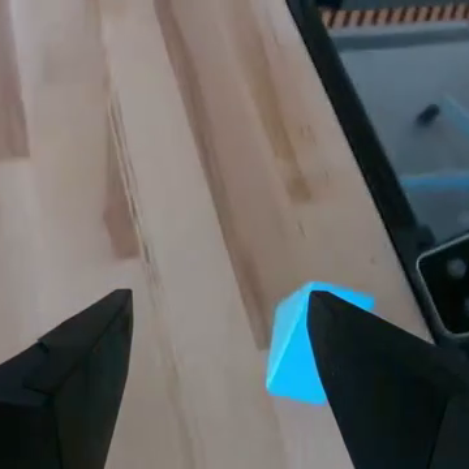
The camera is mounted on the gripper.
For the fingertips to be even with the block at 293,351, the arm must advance 59 mm.
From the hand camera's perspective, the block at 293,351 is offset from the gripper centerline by 53 mm down.
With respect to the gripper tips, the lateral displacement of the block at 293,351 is 35 mm right.
